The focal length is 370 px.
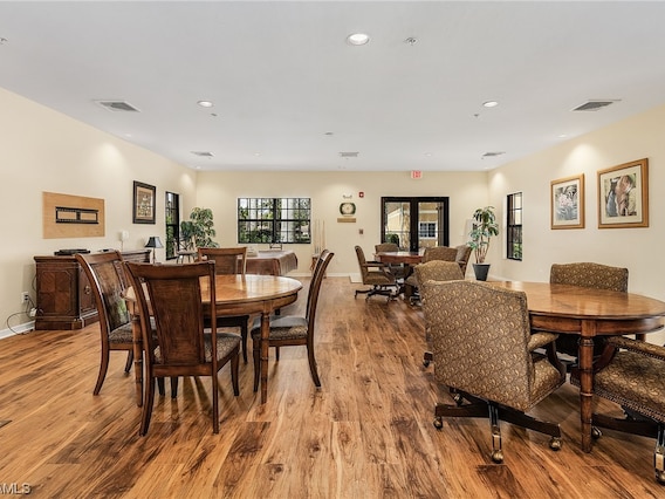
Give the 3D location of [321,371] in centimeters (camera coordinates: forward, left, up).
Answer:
(315, 10, -103)

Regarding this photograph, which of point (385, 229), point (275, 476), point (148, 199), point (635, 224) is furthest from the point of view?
point (385, 229)

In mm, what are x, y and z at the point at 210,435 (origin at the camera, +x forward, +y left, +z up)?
(2139, 706, -1069)

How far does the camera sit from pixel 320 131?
19.0 ft

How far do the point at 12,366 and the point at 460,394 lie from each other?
146 inches

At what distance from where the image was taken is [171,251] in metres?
8.24

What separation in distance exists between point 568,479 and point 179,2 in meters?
3.54

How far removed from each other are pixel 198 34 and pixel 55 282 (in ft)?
11.1

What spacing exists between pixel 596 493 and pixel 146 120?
5.86 m

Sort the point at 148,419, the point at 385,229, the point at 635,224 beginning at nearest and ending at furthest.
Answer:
the point at 148,419, the point at 635,224, the point at 385,229

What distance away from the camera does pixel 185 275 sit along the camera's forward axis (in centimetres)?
197

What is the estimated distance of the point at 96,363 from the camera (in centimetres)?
329

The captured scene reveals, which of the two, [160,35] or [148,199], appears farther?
[148,199]

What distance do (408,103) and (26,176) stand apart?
4.59 meters

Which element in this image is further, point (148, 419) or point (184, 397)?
point (184, 397)

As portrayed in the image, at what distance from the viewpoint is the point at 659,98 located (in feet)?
14.4

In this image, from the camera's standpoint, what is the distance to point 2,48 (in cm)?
312

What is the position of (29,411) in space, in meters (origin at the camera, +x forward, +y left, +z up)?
(2.40, 1.97, -1.05)

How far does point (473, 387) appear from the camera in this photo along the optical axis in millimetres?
1992

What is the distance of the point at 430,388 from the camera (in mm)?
2797

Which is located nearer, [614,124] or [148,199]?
[614,124]

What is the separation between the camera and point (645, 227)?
15.9ft

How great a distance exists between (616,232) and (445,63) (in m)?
3.88
